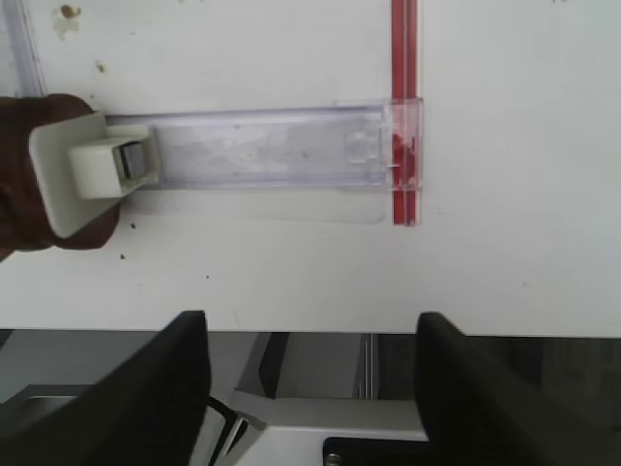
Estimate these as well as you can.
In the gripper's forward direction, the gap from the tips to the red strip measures 99 millimetres.
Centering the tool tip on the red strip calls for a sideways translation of 41 millimetres to the right.
